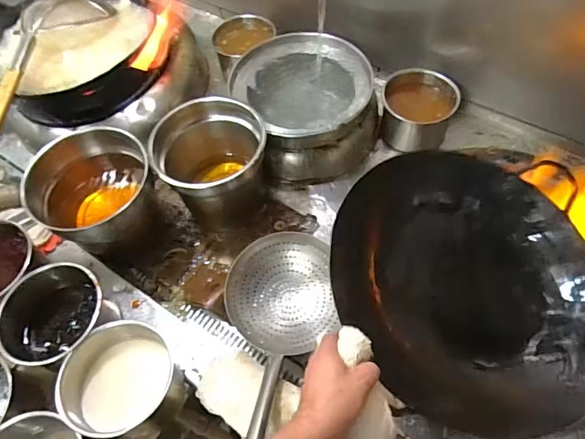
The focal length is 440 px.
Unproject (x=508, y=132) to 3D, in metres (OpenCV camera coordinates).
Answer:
(0.494, -0.198, 1.007)

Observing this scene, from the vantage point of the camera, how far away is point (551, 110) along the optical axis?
0.994 m

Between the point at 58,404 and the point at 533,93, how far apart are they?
111.2 cm

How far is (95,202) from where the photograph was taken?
89.1 cm

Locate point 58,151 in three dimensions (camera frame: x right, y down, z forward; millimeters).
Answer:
(-442, -129, 834)

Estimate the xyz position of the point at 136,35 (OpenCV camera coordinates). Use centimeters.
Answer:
(-37.5, -44.0, 105.6)

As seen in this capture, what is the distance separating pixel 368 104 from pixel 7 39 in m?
0.890

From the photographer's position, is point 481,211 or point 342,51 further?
point 342,51

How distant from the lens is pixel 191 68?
1.122 m

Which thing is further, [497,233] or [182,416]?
[182,416]

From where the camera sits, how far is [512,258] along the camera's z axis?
28.45 inches

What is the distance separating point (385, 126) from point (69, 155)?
67.4 cm

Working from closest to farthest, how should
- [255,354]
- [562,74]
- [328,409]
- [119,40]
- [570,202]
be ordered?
[328,409] < [570,202] < [255,354] < [562,74] < [119,40]

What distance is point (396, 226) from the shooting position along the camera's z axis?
2.291 ft

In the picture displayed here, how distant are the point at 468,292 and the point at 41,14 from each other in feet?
3.508

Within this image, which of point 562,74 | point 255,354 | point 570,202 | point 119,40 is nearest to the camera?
point 570,202

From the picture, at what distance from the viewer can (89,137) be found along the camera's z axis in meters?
0.832

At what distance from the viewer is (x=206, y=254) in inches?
36.83

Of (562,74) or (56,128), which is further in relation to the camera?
(56,128)

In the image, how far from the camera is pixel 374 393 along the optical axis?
48.5cm

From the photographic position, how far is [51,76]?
981 mm

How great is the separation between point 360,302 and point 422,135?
534 millimetres

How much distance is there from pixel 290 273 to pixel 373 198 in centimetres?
29.1
